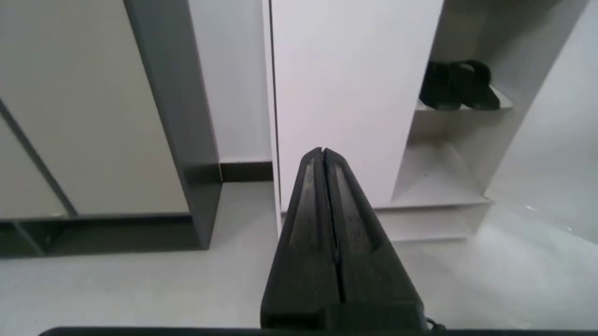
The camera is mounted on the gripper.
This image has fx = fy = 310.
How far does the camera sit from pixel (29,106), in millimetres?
474 millimetres

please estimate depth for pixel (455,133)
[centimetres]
78.0 centimetres

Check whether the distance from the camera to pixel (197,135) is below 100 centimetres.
Yes

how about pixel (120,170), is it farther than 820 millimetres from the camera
No

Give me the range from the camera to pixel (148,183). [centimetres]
58.0 centimetres

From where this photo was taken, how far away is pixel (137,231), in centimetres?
72.0 centimetres

